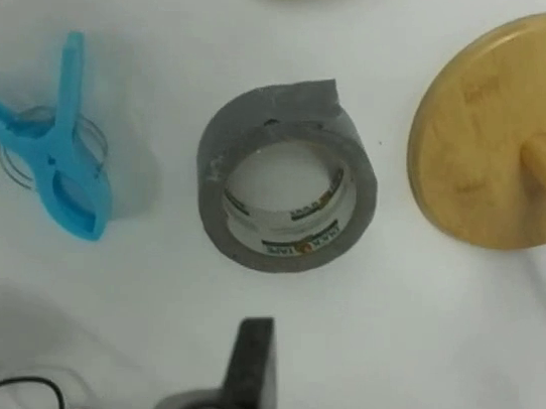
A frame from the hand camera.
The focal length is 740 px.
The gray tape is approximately 0.097 m in width.
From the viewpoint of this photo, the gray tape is 0.459 m away.
